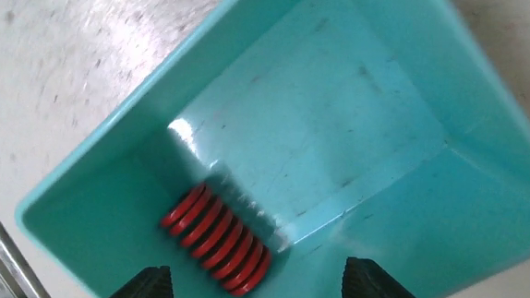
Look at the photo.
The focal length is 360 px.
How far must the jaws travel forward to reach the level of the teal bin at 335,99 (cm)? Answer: 8.3 cm
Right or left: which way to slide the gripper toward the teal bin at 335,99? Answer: right
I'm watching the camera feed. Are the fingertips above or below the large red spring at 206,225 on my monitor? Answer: below
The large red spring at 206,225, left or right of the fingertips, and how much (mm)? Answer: 20 mm to the left
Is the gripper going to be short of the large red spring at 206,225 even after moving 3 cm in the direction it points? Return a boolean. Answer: true
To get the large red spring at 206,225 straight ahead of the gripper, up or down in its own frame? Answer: down
